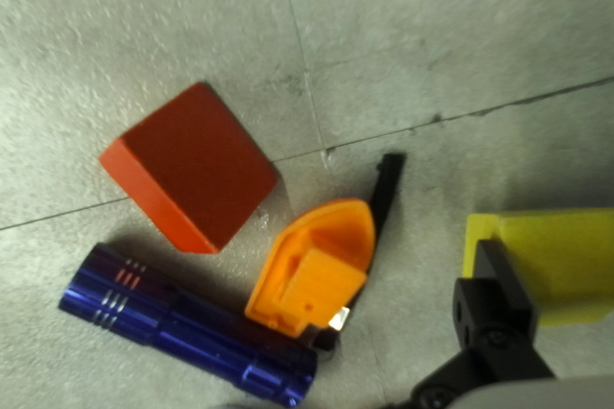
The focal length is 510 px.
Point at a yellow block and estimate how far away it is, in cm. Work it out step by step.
Position in the image: (567, 259)
Opposite edges: (546, 210), (551, 325)
Size in the image = √((551 − 546)² + (325 − 210)²) = 115 px
True size ≈ 3.6 cm
Depth = focal length × true size ÷ size in the image = 510 × 3.6 ÷ 115 = 16.0 cm
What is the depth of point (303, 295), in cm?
15.5
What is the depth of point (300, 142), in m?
0.174
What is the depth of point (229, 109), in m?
0.166
